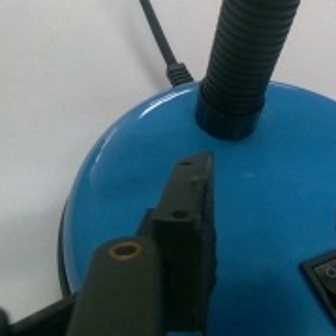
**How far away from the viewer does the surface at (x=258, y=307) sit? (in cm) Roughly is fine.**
11 cm

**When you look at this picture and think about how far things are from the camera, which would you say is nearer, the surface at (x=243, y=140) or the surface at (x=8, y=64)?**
The surface at (x=243, y=140)

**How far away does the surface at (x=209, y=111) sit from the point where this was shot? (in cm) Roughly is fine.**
15 cm

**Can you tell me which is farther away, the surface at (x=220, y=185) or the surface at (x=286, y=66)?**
The surface at (x=286, y=66)

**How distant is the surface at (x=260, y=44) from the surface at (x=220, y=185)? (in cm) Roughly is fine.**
5 cm

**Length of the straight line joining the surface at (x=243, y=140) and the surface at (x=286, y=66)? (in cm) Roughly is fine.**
10 cm

